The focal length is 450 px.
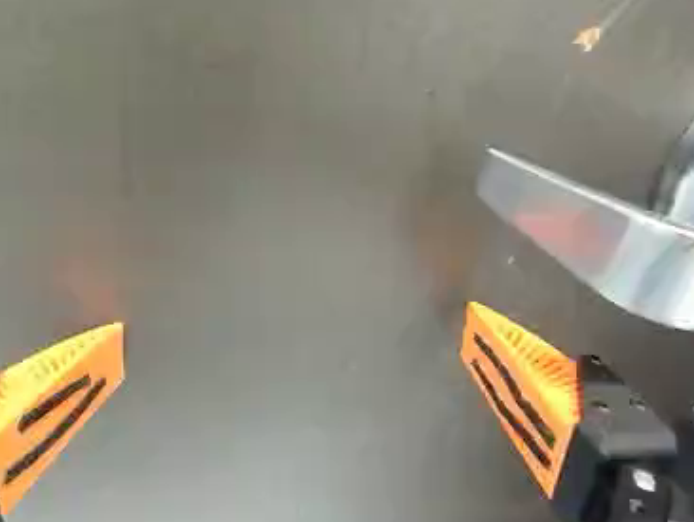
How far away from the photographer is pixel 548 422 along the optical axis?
0.136 metres

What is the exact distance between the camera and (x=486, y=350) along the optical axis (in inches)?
6.80

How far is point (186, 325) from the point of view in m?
0.217

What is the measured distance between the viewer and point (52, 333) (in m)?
0.210

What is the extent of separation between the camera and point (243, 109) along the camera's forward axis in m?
0.164

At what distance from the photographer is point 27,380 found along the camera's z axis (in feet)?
0.418

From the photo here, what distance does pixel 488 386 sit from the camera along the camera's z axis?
17.4 centimetres

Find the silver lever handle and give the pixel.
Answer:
[675, 268]
